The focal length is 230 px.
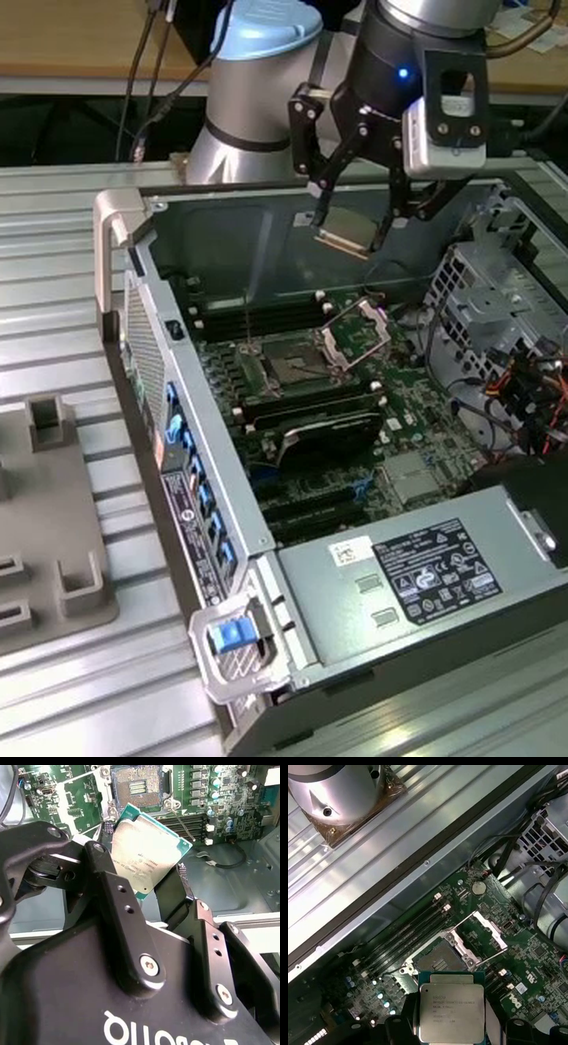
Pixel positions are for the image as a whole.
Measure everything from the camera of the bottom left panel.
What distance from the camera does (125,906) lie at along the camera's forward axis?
0.281ft

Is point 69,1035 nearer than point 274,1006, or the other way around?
point 69,1035

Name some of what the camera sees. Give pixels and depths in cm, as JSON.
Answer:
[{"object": "cpu", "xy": [143, 852], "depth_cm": 14.8}]

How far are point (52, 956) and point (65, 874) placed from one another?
2.34 inches

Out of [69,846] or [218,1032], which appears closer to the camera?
[218,1032]

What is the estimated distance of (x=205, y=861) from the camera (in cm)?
31.6

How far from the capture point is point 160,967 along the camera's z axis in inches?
2.84

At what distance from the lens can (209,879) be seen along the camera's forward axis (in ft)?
0.956

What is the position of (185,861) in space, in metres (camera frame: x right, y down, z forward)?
(0.062, -0.060, 0.322)

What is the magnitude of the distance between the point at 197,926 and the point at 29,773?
0.904 ft

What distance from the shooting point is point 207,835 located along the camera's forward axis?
310mm

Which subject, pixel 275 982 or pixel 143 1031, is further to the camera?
pixel 275 982

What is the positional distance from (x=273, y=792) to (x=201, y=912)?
0.797ft

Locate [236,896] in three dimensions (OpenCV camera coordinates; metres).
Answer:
(0.106, -0.009, 0.264)

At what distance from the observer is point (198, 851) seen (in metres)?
0.333

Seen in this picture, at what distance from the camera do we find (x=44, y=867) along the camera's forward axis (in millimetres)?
105

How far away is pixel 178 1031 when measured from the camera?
0.067 m

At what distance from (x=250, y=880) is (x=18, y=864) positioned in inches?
10.23
